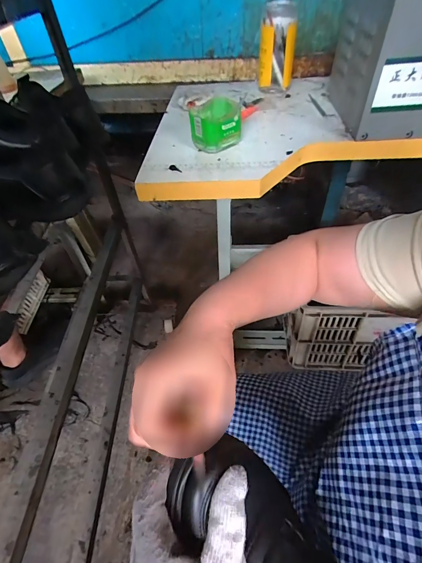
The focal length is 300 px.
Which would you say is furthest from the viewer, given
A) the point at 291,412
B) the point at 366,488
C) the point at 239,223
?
the point at 239,223

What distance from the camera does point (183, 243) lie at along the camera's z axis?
158.2 cm

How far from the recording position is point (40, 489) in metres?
0.42

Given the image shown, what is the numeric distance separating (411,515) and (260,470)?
11.3 cm

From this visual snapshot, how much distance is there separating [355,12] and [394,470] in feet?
2.31

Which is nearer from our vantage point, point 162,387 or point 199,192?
point 162,387

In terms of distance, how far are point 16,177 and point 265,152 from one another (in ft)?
1.39

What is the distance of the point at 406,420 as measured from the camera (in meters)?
0.23

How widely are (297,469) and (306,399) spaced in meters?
0.11

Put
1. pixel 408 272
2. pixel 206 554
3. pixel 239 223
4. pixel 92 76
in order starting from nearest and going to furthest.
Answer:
pixel 206 554
pixel 408 272
pixel 92 76
pixel 239 223

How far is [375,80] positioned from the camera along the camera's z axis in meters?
0.48

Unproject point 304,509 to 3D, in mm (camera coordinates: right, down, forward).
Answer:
(126, 309, 400)

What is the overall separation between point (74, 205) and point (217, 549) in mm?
410

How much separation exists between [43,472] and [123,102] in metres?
1.01

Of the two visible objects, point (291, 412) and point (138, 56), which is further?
point (138, 56)

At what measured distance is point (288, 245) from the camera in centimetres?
38.5

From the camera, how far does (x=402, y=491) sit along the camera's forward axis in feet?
0.72

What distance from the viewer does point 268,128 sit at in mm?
640

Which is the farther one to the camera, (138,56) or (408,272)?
(138,56)

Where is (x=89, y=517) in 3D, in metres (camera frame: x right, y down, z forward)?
(-0.238, 0.459, 0.576)

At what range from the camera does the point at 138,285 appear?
100.8 centimetres

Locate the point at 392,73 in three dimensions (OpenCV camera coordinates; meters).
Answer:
(0.294, -0.337, 0.479)

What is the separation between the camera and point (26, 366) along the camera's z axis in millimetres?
1057
